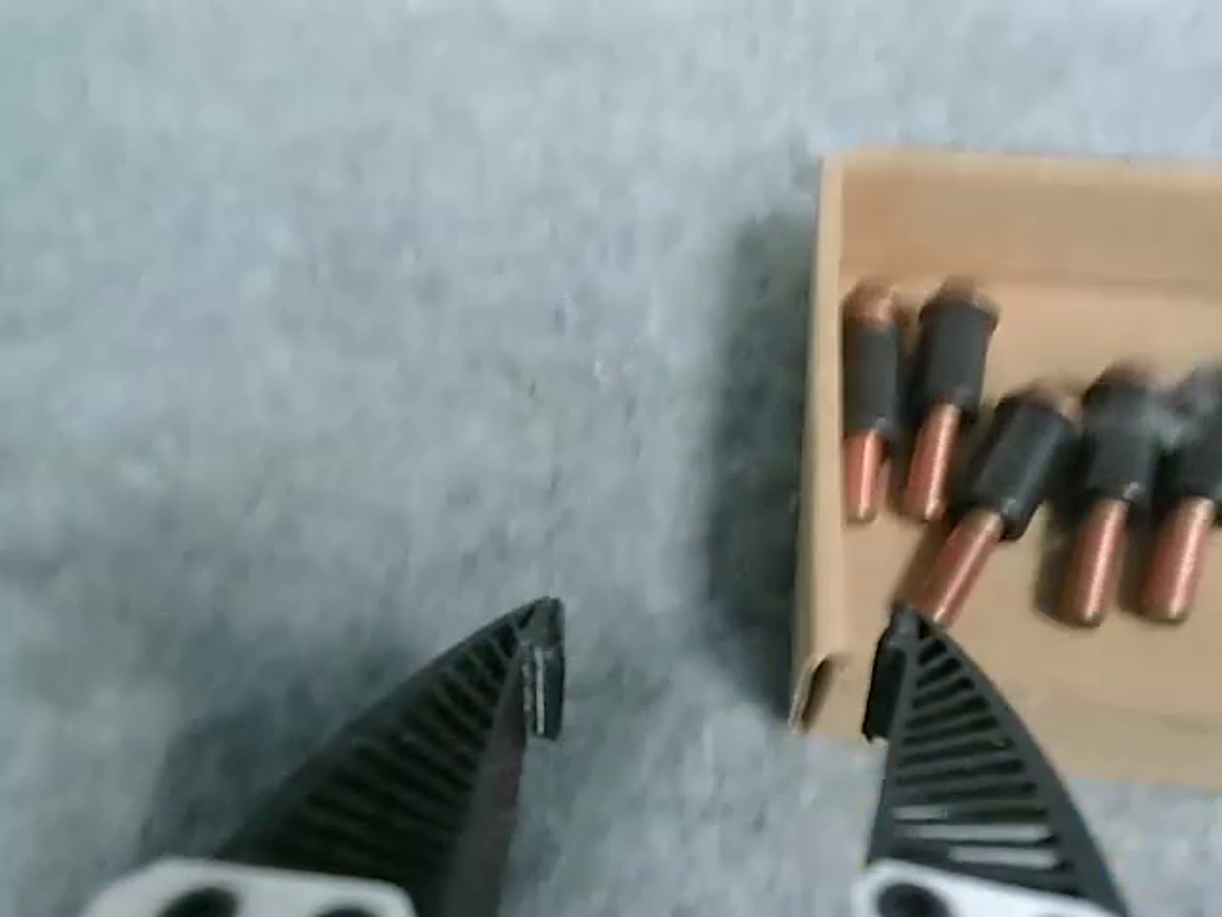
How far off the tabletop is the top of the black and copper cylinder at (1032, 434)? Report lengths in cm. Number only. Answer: 1.6
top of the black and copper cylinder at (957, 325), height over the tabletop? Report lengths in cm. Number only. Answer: 1.8
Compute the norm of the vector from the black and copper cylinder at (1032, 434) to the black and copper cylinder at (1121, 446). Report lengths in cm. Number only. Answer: 2.0
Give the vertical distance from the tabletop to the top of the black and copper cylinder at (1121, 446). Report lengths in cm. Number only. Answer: 1.6
